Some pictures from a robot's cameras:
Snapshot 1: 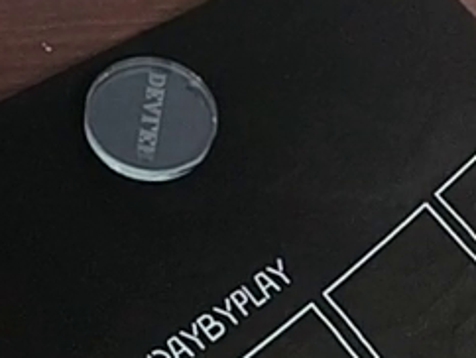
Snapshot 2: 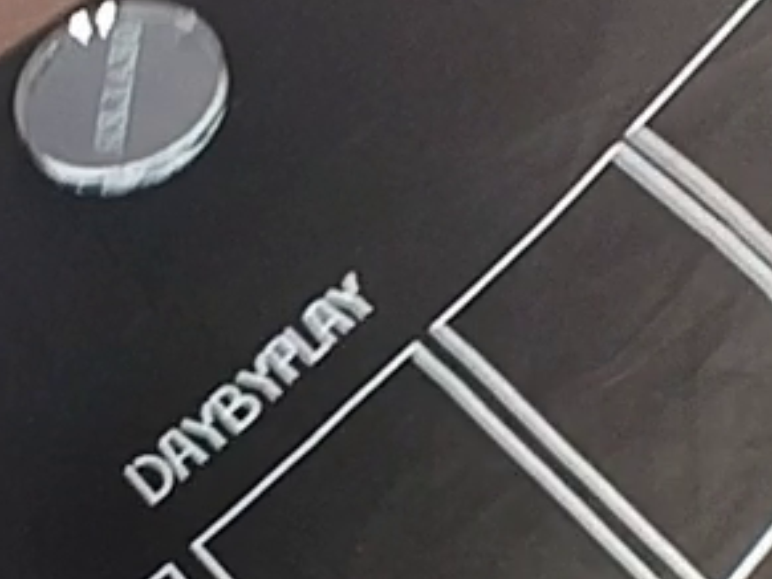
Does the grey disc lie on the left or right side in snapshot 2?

left

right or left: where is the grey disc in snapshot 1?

left

